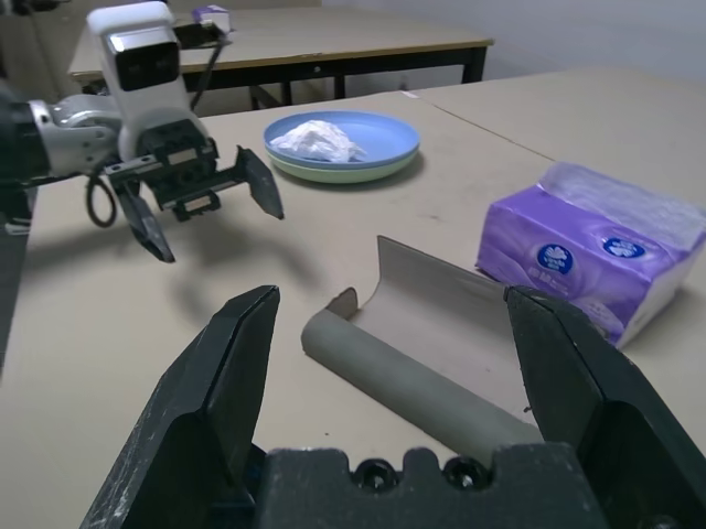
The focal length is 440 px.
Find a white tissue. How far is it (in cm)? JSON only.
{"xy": [314, 140], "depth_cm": 50.0}
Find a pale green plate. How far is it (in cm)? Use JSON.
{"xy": [314, 175], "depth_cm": 47.4}
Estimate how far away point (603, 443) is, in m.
0.082
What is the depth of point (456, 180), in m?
0.515
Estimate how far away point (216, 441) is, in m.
0.082
